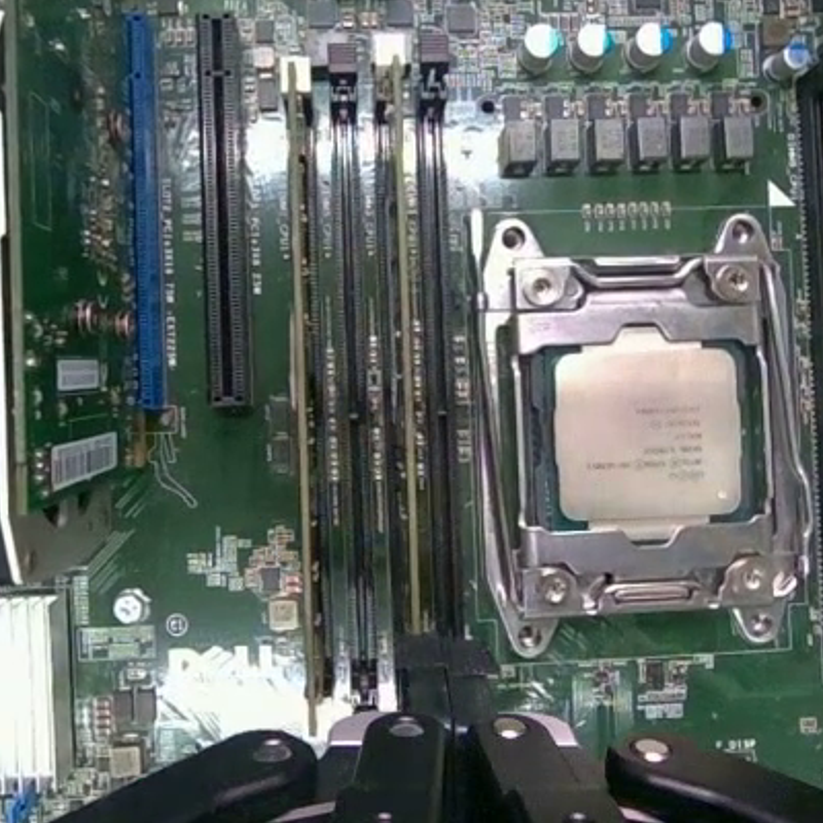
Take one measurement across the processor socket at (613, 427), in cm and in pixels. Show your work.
Actual size ~ 7.6 cm
Edges: (476, 435), (796, 418)
Size in the image = sqrt((796 - 476)**2 + (435 - 418)**2) = 320 px
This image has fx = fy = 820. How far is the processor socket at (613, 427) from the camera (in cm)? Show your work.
Depth = focal length * actual size / size in the image = 820 * 7.6 / 320 = 19.5 cm
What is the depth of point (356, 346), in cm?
19.1
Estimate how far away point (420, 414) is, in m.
0.191
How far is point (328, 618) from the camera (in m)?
0.189
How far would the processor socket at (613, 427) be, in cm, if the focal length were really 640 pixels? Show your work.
Depth = focal length * actual size / size in the image = 640 * 7.6 / 320 = 15.2 cm
